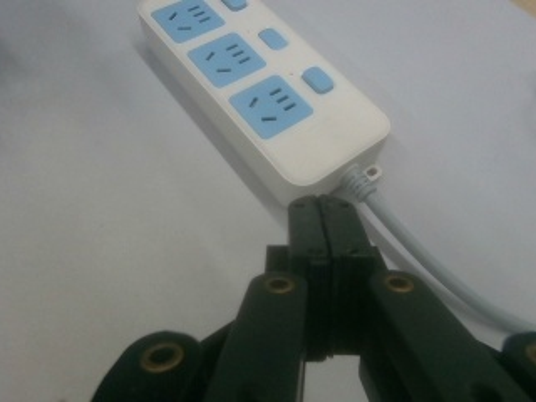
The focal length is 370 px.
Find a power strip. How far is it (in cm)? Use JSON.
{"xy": [302, 124], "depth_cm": 19.0}
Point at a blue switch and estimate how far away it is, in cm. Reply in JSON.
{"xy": [314, 76], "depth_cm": 20.3}
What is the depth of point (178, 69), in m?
0.214
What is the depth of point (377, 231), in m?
0.198
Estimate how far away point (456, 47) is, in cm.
27.2
